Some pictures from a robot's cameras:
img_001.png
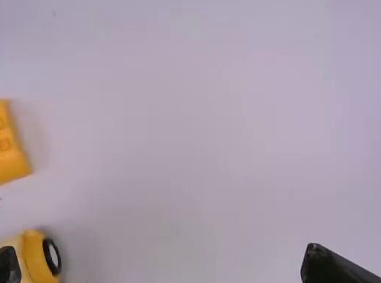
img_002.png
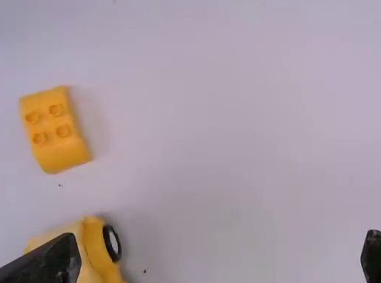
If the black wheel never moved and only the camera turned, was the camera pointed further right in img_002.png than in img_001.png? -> no
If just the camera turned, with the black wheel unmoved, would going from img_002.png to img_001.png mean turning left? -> no
